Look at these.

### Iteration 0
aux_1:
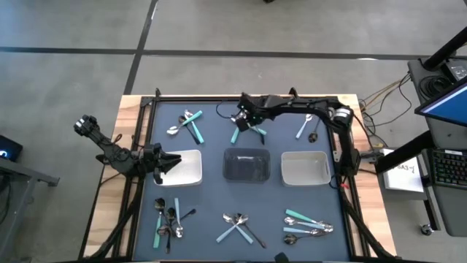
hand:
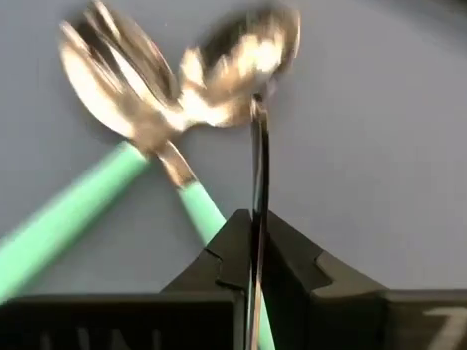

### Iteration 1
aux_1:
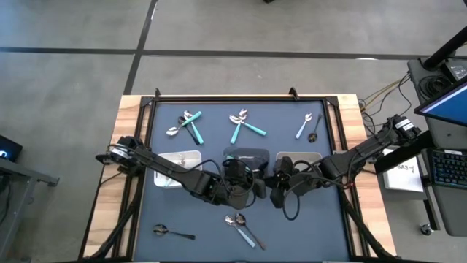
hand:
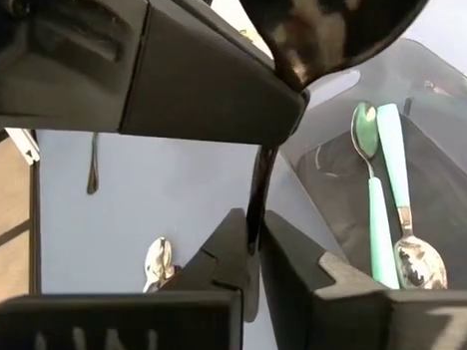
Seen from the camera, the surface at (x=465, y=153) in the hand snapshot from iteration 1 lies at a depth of 0.284 m.
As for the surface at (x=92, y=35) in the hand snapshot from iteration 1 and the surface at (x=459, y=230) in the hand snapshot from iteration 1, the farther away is the surface at (x=459, y=230) in the hand snapshot from iteration 1.
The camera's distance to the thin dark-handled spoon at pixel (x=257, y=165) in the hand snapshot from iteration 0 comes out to 0.154 m.
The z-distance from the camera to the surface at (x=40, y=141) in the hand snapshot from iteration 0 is 0.158 m.
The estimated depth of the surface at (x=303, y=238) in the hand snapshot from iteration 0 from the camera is 0.084 m.
